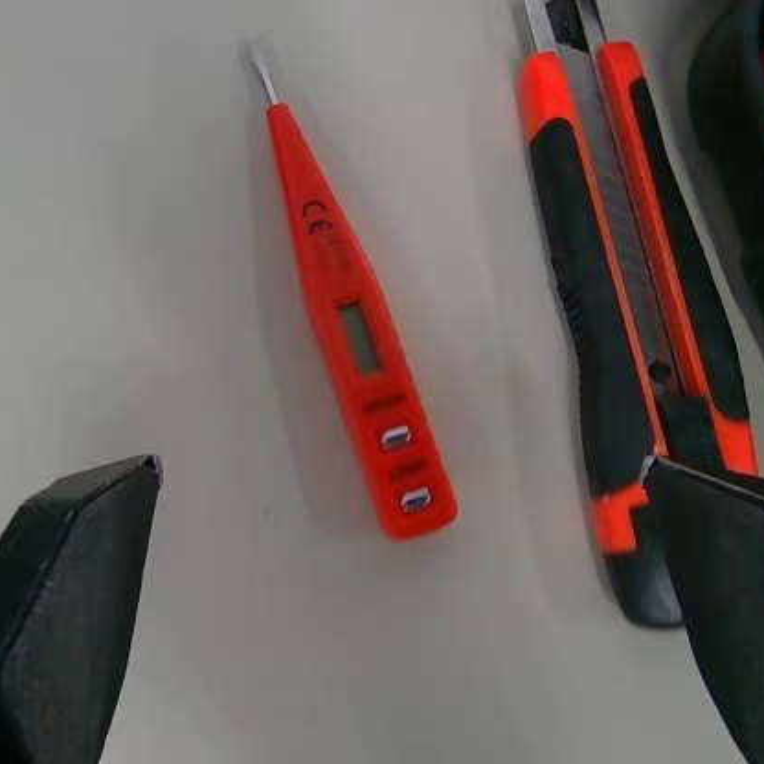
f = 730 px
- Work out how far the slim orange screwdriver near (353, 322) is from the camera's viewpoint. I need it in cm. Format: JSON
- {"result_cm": 16.2}
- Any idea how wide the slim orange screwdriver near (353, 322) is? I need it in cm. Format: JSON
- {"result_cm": 1.7}
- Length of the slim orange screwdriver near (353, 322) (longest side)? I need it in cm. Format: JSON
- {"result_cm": 12.5}
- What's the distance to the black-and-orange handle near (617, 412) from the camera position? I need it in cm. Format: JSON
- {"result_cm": 16.4}
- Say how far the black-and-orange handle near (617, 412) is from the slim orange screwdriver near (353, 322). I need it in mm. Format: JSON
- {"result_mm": 63}
